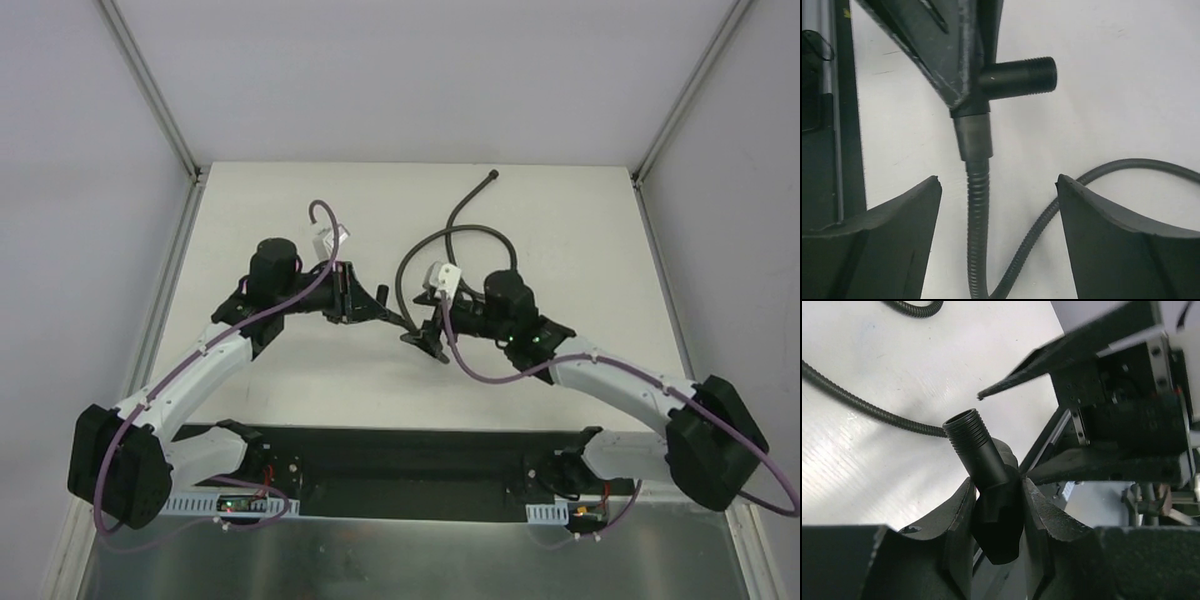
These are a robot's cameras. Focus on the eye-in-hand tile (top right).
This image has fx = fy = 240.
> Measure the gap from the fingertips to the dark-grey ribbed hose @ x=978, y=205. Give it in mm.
around 20 mm
